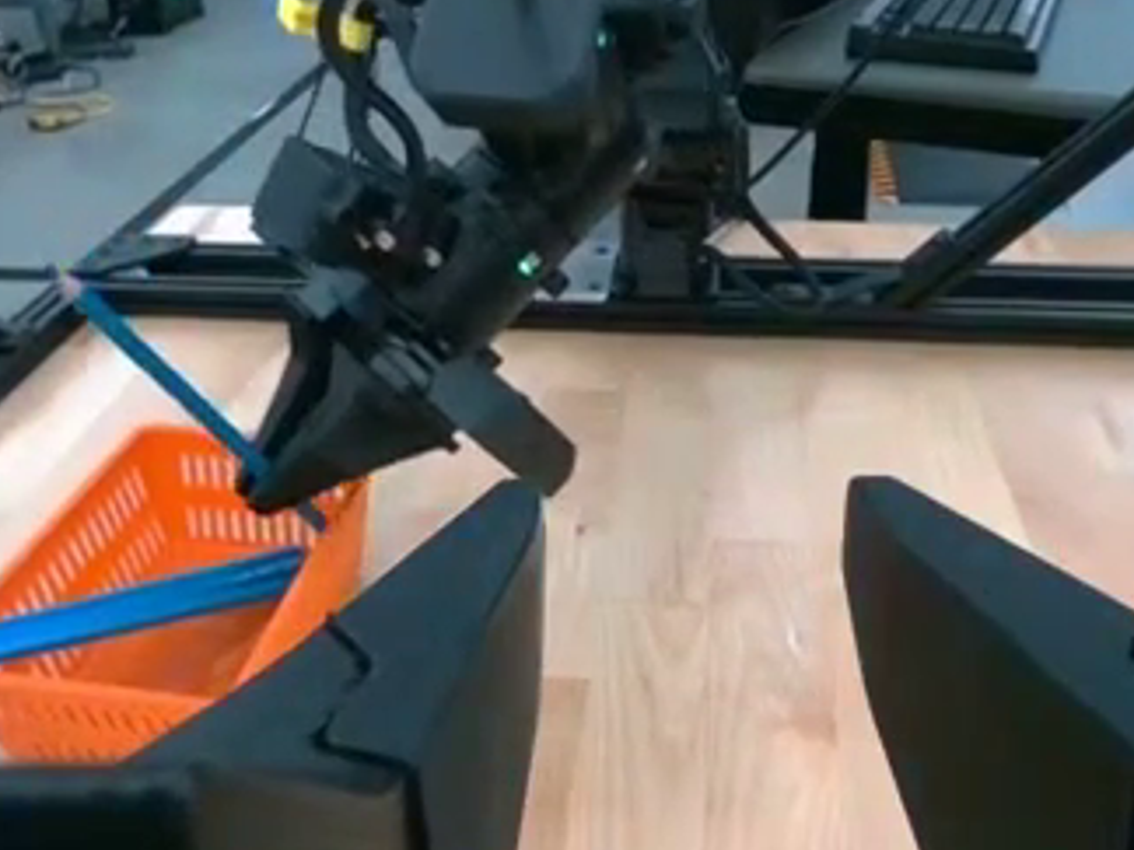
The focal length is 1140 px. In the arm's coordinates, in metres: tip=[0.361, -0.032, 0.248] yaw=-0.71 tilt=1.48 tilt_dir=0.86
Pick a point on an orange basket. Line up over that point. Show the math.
Orange basket: at (75, 701)
Where the gripper would land: below the picture
Gap right in the picture: about -0.182 m
Gap up in the picture: about 0.189 m
Picture right, in the arm's axes = (cos(yaw), sin(yaw)) = (cos(-0.71), sin(-0.71)) = (0.758, -0.652)
Picture up, in the arm's axes = (-sin(yaw), cos(yaw)) = (0.652, 0.758)
Move = gap right * picture right + gap up * picture up = -0.182 * (0.758, -0.652) + 0.189 * (0.652, 0.758) = (-0.015, 0.262) m
New position = tip + move = (0.361, -0.032) + (-0.015, 0.262) = (0.346, 0.230) m
Distance to move = sqrt((-0.015)^2 + 0.262^2) = 0.262 m
Already lined up (within 0.02 m)? 0.262 >= 0.02, so no
